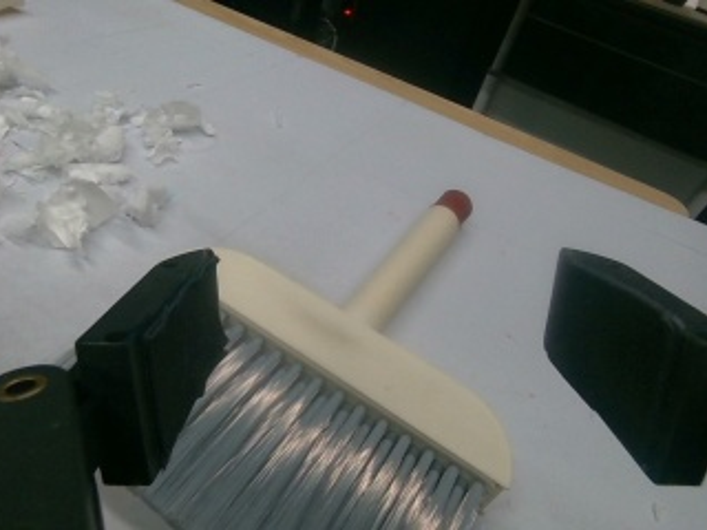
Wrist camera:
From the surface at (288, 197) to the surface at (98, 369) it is 9 in.
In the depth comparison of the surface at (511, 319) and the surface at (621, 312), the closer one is the surface at (621, 312).
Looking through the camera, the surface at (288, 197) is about 12 in away.
